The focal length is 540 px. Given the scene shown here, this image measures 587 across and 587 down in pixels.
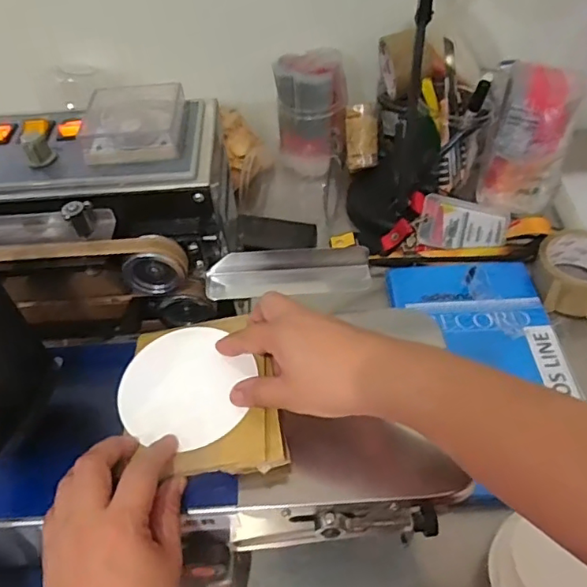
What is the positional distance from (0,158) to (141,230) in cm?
13.9

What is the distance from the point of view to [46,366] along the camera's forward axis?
0.378 meters

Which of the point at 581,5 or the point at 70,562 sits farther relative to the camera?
the point at 581,5

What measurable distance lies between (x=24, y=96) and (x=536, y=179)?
75.6 cm

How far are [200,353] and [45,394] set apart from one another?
0.357ft

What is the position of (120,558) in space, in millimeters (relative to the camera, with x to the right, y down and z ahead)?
(-90, 138, 283)

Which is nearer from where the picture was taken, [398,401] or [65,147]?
[398,401]

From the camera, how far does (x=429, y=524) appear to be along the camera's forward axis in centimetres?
35.2

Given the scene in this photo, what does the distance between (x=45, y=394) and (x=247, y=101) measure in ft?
2.291

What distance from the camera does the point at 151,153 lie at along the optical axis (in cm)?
43.0

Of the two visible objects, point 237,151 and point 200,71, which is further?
point 200,71

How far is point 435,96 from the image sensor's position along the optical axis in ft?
2.288

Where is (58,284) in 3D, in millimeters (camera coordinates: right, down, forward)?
(-184, -7, 425)

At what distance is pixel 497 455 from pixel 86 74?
0.700m

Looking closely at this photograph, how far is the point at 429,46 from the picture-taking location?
0.688 m

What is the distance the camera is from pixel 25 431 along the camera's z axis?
365 millimetres

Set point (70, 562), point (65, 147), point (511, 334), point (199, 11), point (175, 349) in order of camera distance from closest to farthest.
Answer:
point (70, 562), point (175, 349), point (65, 147), point (511, 334), point (199, 11)

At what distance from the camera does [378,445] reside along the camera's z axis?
0.401 meters

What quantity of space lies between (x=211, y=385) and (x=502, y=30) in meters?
0.693

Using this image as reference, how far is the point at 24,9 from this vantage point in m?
0.804

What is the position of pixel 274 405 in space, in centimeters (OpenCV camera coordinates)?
(-1.2, 7.0, 33.8)

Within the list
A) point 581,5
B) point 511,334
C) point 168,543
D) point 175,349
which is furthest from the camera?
point 581,5

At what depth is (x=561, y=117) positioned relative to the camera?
1.976ft
